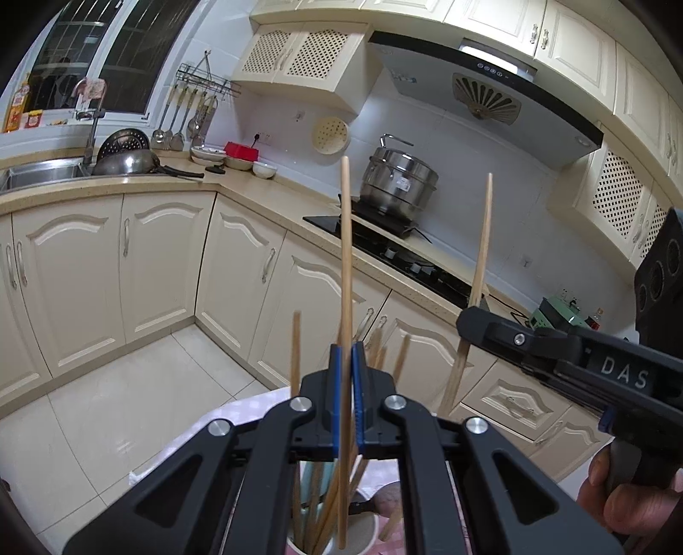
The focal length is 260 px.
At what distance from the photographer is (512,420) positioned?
0.707 meters

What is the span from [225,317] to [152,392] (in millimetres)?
503

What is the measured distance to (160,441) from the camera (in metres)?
0.667

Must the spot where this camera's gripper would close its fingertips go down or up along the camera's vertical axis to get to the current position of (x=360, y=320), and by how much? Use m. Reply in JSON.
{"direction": "down", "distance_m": 0.076}

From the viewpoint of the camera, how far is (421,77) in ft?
2.700

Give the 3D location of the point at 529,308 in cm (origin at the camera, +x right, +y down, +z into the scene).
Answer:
(95.4, 11.3, 110.8)

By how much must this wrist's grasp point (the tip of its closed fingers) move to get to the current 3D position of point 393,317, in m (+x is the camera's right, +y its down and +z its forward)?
(0.153, 0.063, 0.666)

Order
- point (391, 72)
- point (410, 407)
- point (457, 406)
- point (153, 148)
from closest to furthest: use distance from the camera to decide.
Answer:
point (410, 407)
point (457, 406)
point (391, 72)
point (153, 148)

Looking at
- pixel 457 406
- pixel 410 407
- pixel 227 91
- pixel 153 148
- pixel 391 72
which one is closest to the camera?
pixel 410 407

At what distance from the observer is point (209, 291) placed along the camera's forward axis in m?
1.132

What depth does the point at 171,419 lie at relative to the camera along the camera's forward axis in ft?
2.533

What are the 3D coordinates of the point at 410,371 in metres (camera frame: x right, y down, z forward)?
(0.218, 0.280, 0.817)

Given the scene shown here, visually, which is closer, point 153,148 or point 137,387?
point 137,387

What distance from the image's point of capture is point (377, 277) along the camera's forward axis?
78.1 centimetres

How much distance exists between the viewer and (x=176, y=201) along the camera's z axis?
0.809 metres

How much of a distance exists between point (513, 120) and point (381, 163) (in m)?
0.646

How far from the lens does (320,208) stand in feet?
3.845

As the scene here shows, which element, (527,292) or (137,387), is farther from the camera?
(527,292)

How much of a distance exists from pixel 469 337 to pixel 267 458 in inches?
4.21

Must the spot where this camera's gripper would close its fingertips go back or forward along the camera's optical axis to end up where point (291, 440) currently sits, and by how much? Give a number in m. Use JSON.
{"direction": "back", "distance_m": 0.065}

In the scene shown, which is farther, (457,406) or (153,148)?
(153,148)

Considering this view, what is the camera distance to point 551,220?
0.959 metres

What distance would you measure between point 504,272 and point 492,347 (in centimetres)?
125.4

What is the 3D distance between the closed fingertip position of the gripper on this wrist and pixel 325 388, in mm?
41

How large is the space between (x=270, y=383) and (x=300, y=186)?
106.1cm

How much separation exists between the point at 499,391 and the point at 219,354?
124.6 cm

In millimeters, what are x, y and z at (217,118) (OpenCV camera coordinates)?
(-771, -1023, 1230)
